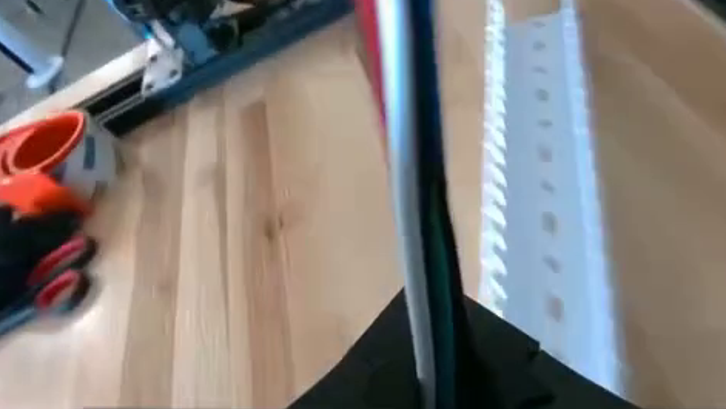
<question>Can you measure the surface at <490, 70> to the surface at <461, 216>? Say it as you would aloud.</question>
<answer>thirteen centimetres</answer>
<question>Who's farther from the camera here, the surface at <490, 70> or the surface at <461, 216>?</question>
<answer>the surface at <490, 70></answer>
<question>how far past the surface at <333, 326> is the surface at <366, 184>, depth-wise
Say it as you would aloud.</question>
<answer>six centimetres</answer>
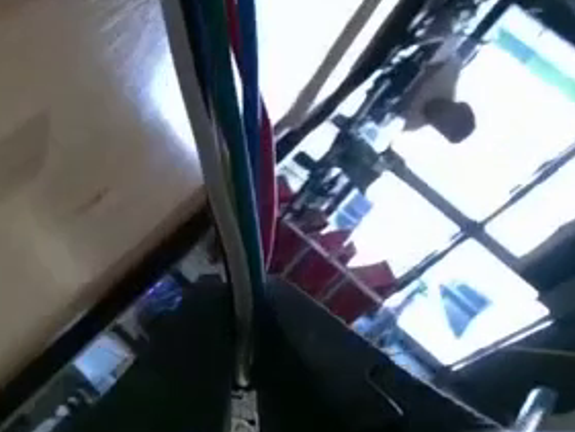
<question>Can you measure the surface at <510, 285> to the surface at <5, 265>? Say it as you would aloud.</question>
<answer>four hundred twenty-seven centimetres</answer>
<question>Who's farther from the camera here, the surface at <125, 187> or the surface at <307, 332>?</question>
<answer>the surface at <125, 187></answer>
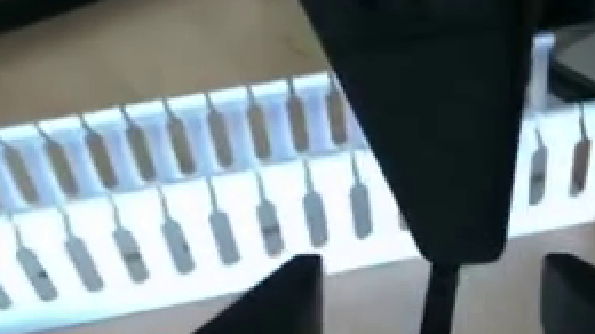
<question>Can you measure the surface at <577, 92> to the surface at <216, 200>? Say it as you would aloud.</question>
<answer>sixteen centimetres</answer>
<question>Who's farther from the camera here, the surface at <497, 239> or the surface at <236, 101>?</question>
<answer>the surface at <236, 101></answer>
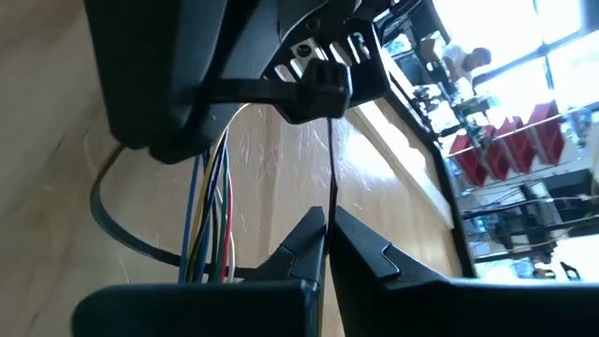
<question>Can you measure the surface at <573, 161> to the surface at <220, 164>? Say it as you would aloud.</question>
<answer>four hundred nineteen centimetres</answer>
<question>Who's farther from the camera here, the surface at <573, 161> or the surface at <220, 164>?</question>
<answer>the surface at <573, 161></answer>
